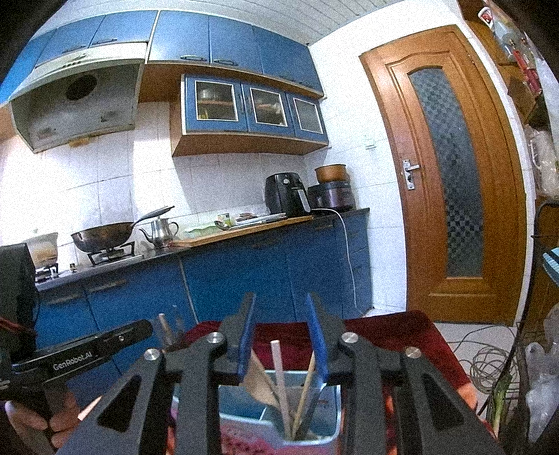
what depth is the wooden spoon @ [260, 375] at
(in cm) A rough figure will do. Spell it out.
Seventeen centimetres

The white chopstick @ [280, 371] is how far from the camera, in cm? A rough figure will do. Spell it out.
Sixteen centimetres

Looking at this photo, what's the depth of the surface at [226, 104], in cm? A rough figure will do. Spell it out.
Ninety-nine centimetres

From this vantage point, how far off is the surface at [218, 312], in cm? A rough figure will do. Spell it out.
Seventy-eight centimetres

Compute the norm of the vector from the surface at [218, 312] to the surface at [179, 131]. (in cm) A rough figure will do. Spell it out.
Eighty-nine centimetres

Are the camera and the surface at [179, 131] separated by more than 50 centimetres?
Yes

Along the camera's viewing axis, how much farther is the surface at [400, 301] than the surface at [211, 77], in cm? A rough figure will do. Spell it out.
Forty-four centimetres

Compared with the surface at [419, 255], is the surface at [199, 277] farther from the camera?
No

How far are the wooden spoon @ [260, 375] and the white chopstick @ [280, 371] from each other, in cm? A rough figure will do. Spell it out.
Two centimetres

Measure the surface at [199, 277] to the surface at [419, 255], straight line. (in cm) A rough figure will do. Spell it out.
One hundred twenty centimetres

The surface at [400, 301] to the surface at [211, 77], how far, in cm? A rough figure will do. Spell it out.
One hundred ninety-two centimetres

